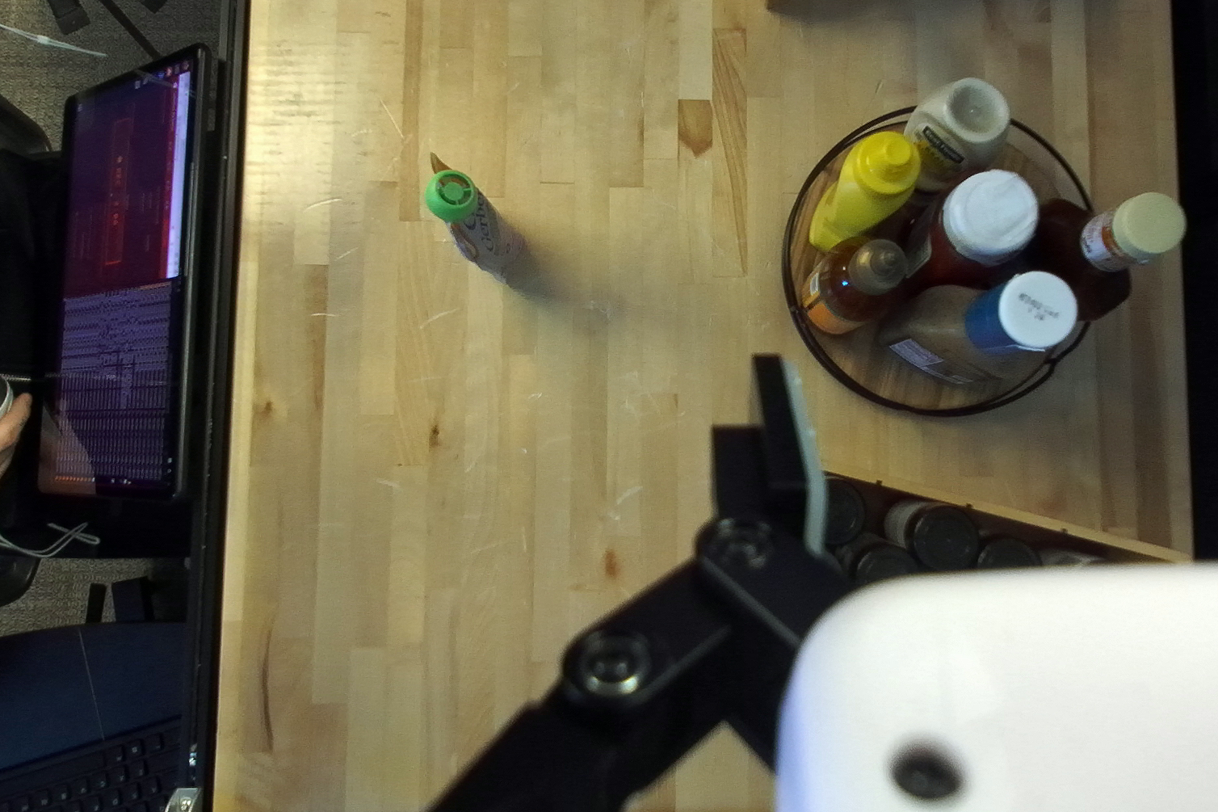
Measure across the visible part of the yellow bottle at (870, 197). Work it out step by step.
Actual span ~ 4.2 cm
Endpoints: (838, 178), (893, 211)
Span in the image = sqrt((893 - 838)**2 + (211 - 178)**2) = 64 px
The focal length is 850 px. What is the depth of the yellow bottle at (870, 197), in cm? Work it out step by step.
Distance from the camera = focal length * actual span / span in the image = 850 * 4.2 / 64 = 55.8 cm
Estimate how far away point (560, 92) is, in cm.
69.8
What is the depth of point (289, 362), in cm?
67.9
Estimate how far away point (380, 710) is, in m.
0.659
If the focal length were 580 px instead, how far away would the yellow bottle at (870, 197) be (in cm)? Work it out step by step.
Distance from the camera = focal length * actual span / span in the image = 580 * 4.2 / 64 = 38.1 cm
